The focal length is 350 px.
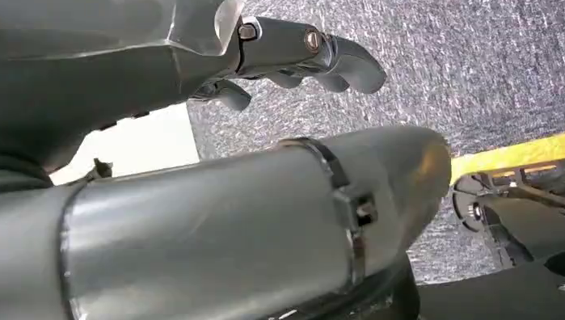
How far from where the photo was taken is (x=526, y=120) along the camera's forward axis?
48.7 cm

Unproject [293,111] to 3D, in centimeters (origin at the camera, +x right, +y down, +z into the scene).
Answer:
(2.8, -11.3, 83.5)

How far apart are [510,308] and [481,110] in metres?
0.469

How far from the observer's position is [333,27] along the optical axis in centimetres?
70.8

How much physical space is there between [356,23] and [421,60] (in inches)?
6.04

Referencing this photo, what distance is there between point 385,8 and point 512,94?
260mm

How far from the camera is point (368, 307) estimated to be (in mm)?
92

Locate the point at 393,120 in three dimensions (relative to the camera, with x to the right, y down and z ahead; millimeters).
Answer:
(207, -74, 646)

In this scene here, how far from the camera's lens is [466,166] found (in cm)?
55.6

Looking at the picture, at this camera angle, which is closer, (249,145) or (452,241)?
(452,241)

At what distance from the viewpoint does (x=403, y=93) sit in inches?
24.53

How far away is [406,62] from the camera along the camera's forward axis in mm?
608

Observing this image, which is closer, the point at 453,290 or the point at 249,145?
the point at 453,290

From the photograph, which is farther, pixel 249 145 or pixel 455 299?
pixel 249 145

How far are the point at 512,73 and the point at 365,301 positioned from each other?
53.0 centimetres

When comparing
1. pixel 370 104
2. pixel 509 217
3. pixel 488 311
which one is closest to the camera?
pixel 488 311

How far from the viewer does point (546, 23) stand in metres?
0.457

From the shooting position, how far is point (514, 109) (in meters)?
0.497

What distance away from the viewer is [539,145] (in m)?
0.477

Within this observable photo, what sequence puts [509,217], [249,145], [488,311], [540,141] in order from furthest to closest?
[249,145], [540,141], [509,217], [488,311]

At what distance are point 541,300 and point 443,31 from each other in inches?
20.27

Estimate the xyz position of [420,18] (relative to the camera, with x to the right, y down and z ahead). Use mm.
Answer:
(230, -234, 578)
